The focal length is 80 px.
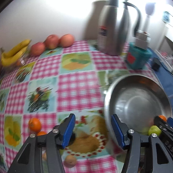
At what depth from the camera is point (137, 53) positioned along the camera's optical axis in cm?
21.1

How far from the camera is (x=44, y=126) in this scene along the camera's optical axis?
0.168 meters

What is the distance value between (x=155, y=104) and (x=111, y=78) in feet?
0.559

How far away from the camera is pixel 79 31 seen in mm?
354

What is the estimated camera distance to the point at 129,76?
0.673 ft

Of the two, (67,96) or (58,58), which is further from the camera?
(58,58)

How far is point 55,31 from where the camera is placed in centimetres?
32.8

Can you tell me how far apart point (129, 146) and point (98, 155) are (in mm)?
121

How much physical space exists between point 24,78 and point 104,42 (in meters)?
0.339

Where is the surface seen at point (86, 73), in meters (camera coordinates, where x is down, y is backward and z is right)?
(-0.039, -0.253, 0.000)

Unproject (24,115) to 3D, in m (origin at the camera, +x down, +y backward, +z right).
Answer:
(0.080, -0.180, -0.188)

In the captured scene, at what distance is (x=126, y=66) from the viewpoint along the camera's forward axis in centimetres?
27.2

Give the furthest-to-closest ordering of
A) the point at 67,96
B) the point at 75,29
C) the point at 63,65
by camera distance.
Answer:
1. the point at 75,29
2. the point at 63,65
3. the point at 67,96

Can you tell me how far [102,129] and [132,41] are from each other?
0.531 m

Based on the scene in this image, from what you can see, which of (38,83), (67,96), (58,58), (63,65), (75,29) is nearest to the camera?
(67,96)

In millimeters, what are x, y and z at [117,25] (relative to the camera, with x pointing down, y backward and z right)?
(-217, -212, 101)

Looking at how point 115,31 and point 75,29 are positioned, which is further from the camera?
point 75,29

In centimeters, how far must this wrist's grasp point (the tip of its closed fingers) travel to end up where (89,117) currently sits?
5.9

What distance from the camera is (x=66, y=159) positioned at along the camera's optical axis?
0.112 m

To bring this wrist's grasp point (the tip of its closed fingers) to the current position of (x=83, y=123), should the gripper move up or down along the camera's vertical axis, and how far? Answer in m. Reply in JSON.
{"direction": "down", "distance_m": 0.038}

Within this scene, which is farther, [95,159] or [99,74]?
[99,74]

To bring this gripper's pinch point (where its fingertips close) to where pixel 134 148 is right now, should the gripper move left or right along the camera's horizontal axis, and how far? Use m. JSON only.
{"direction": "right", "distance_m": 0.030}

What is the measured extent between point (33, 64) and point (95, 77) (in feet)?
0.895

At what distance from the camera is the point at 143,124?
0.520 ft

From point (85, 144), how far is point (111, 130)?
0.220ft

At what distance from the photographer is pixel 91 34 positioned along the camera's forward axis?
37.4cm

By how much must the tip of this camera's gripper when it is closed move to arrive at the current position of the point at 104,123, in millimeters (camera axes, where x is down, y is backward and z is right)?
(38, -44, 31)
